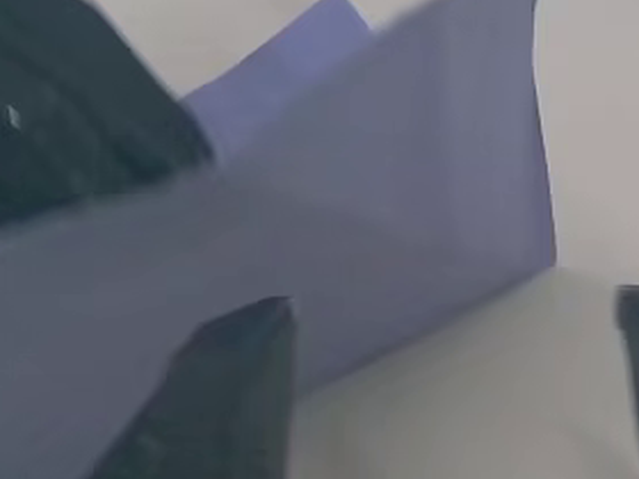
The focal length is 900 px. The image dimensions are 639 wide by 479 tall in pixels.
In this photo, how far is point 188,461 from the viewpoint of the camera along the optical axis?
0.068 meters

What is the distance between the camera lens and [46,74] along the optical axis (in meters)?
0.113

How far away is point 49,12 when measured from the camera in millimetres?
118

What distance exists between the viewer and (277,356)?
89 millimetres

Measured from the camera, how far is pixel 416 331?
0.165 metres

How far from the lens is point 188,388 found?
0.077 metres

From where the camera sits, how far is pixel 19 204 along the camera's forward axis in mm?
115

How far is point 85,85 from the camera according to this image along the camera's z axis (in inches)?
4.45
